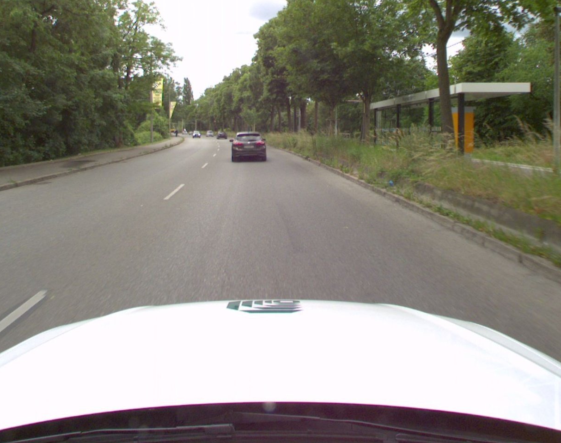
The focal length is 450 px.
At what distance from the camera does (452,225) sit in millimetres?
7120

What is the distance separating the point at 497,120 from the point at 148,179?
30.5m

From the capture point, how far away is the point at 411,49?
15.8 meters

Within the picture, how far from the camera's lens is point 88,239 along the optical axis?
6.47 m

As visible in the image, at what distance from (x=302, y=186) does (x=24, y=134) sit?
627 inches

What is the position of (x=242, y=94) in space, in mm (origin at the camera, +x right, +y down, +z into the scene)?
(-4940, -16083, 55556)

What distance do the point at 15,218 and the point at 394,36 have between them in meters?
14.2

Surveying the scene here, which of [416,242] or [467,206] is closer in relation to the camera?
[416,242]

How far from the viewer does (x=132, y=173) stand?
16308 millimetres

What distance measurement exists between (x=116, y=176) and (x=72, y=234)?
9.55m

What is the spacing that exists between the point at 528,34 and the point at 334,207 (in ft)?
118

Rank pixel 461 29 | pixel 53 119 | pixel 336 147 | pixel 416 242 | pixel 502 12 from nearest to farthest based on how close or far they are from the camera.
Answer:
pixel 416 242, pixel 461 29, pixel 502 12, pixel 336 147, pixel 53 119

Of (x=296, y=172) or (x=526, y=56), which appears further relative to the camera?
(x=526, y=56)

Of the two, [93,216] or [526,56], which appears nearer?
[93,216]

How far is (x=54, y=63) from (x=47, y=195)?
1086 centimetres

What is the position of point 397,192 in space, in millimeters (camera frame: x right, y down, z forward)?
(2496, -642, 9880)

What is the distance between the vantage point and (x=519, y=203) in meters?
6.42

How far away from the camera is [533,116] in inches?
1547

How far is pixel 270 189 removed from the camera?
11.8 m

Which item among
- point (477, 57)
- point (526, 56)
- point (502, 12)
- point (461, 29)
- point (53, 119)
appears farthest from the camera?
point (477, 57)

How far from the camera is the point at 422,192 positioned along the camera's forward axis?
30.5 feet

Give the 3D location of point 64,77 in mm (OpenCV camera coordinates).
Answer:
(-10968, -7068, 21171)

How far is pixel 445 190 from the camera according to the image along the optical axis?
8.37m
